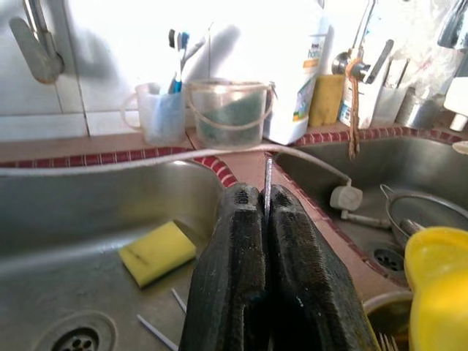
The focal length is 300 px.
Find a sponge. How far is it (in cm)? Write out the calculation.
Position in the image: (164, 248)
Endpoints: (128, 269), (185, 237)
Size in pixels = √((185 - 128)² + (269 - 237)²) = 65 px
Real size ≈ 9.1 cm
Depth = focal length × real size / size in pixels = 300 × 9.1 / 65 = 42.0 cm
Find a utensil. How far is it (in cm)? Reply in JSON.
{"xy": [428, 210], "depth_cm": 55.1}
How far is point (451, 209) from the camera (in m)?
0.536
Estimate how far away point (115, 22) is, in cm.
39.2
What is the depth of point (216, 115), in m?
0.392
